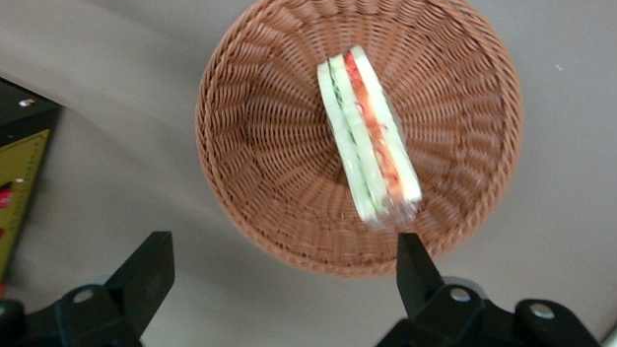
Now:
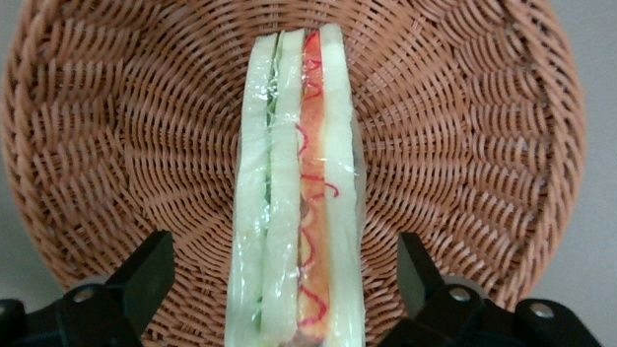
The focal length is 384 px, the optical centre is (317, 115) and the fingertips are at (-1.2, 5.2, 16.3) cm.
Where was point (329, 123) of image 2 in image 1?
[372, 96]
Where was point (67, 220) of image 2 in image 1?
[241, 200]
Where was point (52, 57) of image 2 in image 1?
[216, 110]
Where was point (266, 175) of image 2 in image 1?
[349, 131]
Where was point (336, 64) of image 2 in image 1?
[365, 66]
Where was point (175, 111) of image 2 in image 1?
[281, 122]
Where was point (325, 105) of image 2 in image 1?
[367, 88]
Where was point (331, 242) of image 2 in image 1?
[391, 150]
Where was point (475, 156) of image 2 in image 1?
[463, 94]
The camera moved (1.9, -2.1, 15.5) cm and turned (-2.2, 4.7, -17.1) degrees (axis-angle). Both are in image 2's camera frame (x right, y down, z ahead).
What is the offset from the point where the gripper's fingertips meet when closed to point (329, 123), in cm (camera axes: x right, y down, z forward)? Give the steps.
In image 1: (372, 96)
Lens distortion: small
Without the rotation = (372, 96) rotated by (2.2, -4.7, 17.1) degrees = (346, 94)
Parallax in y = 94 - 123 = -29 px
Pixels from centre = 94 - 115 = -21 px
Depth = (focal length * move down - pixels from centre * move ahead) / parallax = (384 * (-2.1) - (-21) * 15.5) / (-29) = (-806.4 - (-325.5)) / (-29) = -480.9 / (-29) = 16.6 cm
Right of the camera = (x - centre x) * depth / focal length = (329 - 317) * 16.6 / 384 = 0.5 cm
Down from the camera = (y - centre y) * depth / focal length = (123 - 115) * 16.6 / 384 = 0.3 cm
Offset = (right, down, depth) - fingertips = (0.5, 0.3, 16.6) - (-1.2, 5.2, 16.3) = (1.7, -4.9, 0.3) cm
Between the fingers? no
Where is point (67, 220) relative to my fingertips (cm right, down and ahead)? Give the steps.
In image 1: (241, 200)
Lens distortion: small
Without the rotation = (241, 200) rotated by (2.2, -4.7, 17.1) degrees = (189, 155)
Parallax in x = 189 - 67 = 122 px
Pixels from centre = 189 - 317 = -128 px
Depth = (focal length * move right - pixels from centre * move ahead) / parallax = (384 * 1.9 - (-128) * 15.5) / 122 = (729.6 - (-1984)) / 122 = 2713.6 / 122 = 22.2 cm
Right of the camera = (x - centre x) * depth / focal length = (67 - 317) * 22.2 / 384 = -14.5 cm
Down from the camera = (y - centre y) * depth / focal length = (220 - 115) * 22.2 / 384 = 6.1 cm
Offset = (right, down, depth) - fingertips = (-14.5, 6.1, 22.2) - (-1.2, 5.2, 16.3) = (-13.3, 0.9, 5.9) cm
Between the fingers? no
